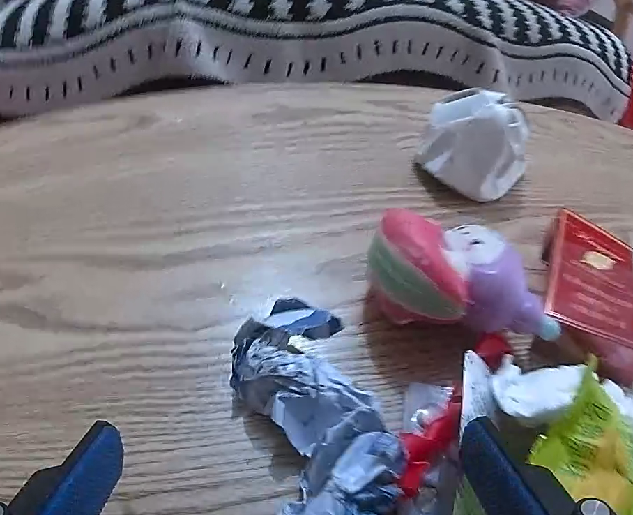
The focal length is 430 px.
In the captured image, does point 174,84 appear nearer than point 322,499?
No

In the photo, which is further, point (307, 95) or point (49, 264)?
point (307, 95)

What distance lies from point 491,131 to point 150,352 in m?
0.205

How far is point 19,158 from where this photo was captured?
24.3cm

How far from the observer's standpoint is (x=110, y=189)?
8.74 inches

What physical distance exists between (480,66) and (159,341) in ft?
2.533

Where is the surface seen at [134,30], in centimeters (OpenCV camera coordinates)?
(-27.3, -36.4, 56.0)

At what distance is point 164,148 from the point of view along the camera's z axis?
0.829 feet

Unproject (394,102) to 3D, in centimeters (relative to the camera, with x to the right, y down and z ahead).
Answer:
(6.4, -12.5, 32.5)

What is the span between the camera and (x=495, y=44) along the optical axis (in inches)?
27.00

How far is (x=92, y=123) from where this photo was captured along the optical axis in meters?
0.275

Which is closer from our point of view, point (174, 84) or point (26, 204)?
point (26, 204)

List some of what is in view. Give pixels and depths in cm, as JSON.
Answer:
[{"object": "red pack", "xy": [596, 291], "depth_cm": 17.0}, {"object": "foil wrapper", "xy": [321, 430], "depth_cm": 11.9}, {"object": "pink-purple toy", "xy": [446, 277], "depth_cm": 14.3}, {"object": "desk", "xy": [7, 284], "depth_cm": 16.9}]

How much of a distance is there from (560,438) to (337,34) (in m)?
0.689

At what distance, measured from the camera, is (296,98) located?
31.2 centimetres

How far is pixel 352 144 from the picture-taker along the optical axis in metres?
0.272

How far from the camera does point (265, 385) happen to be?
12.9 centimetres

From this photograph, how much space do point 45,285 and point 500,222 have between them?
24.4 centimetres
